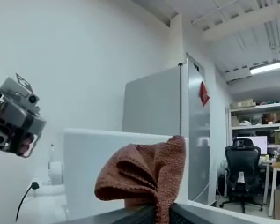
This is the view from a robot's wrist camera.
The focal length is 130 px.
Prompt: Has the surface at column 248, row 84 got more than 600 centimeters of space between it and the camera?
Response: nope

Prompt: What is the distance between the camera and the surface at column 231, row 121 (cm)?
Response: The camera is 265 centimeters from the surface at column 231, row 121.

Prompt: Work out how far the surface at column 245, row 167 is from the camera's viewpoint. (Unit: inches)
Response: Its depth is about 55 inches.

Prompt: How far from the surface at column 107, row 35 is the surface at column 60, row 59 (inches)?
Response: Roughly 21 inches.

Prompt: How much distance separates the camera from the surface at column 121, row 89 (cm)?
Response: Its depth is about 127 centimeters.

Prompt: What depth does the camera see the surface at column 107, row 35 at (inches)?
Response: Depth: 51 inches.

